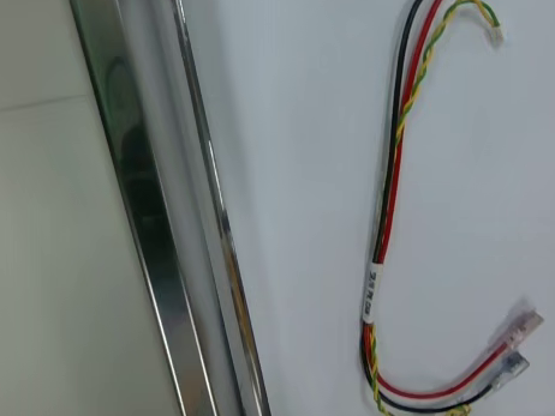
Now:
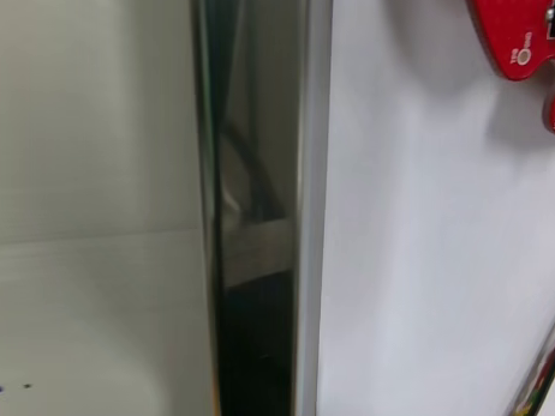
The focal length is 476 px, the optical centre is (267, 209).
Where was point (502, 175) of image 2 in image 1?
out of view
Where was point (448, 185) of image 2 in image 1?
out of view
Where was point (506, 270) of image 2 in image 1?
out of view
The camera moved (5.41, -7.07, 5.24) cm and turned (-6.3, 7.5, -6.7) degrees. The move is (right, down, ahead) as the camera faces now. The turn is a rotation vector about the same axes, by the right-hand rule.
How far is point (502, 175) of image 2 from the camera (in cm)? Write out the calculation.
In image 1: out of view, so can't triangulate
Estimated depth ≈ 12.1 cm
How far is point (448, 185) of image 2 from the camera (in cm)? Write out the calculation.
In image 1: out of view, so can't triangulate
Estimated depth ≈ 11.9 cm
